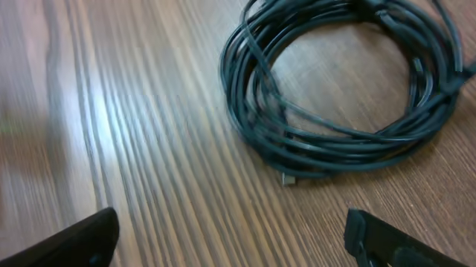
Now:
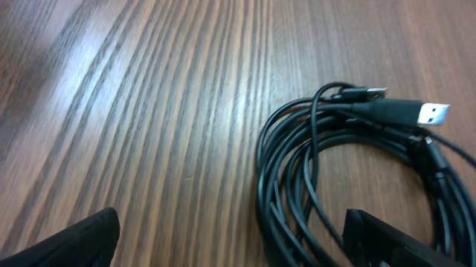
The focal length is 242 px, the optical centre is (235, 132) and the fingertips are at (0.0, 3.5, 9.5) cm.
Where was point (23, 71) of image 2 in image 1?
[44, 140]
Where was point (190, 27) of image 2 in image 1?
[126, 33]
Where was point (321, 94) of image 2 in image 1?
[248, 15]
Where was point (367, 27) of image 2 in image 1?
out of view
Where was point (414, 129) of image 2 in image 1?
out of view
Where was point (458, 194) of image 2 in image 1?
[411, 15]
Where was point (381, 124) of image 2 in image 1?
[310, 3]
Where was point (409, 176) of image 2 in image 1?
[365, 29]
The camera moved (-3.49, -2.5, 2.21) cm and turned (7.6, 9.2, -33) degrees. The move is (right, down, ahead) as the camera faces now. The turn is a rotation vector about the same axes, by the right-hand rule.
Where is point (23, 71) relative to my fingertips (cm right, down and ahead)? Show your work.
In image 1: (44, 140)
Lens distortion: small
Without the rotation = (44, 140) rotated by (-7.6, -9.2, 33) degrees = (0, 42)
Disparity in y = 42 − 71 = -29 px
Pixels from centre = 42 − 132 = -90 px
Depth = (focal length × move down − pixels from centre × move ahead) ÷ disparity = (242 × (-2.5) − (-90) × 2.21) ÷ (-29) = (-605 − (-198.9)) ÷ (-29) = -406.1 ÷ (-29) = 14.0 cm
Right of the camera ≈ -12.4 cm
Down from the camera ≈ -3.6 cm
Offset = (right, down, depth) − fingertips = (-12.4, -3.6, 14.0) − (0.0, 3.5, 9.5) = (-12.4, -7.1, 4.5) cm
Between the fingers? no
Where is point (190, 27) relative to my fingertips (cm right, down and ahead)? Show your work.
In image 1: (126, 33)
Lens distortion: small
Without the rotation = (126, 33) rotated by (-7.6, -9.2, 33) degrees = (152, 9)
Disparity in x = 152 − 190 = -38 px
Pixels from centre = 152 − 235 = -83 px
Depth = (focal length × move right − pixels from centre × move ahead) ÷ disparity = (242 × (-3.49) − (-83) × 2.21) ÷ (-38) = (-844.58 − (-183.43)) ÷ (-38) = -661.15 ÷ (-38) = 17.4 cm
Right of the camera = (x − centre x) × depth ÷ focal length = (190 − 235) × 17.4 ÷ 242 = -3.2 cm
Down from the camera = (y − centre y) × depth ÷ focal length = (27 − 132) × 17.4 ÷ 242 = -7.5 cm
Offset = (right, down, depth) − fingertips = (-3.2, -7.5, 17.4) − (0.0, 3.5, 9.5) = (-3.2, -11.0, 7.9) cm
Between the fingers? no
